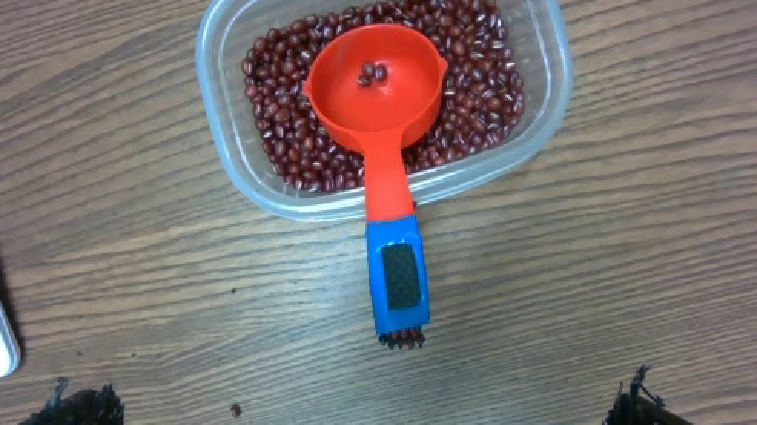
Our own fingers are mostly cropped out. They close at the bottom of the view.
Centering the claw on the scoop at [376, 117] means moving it 4mm right and 20mm up.
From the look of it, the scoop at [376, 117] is 256mm from the camera.
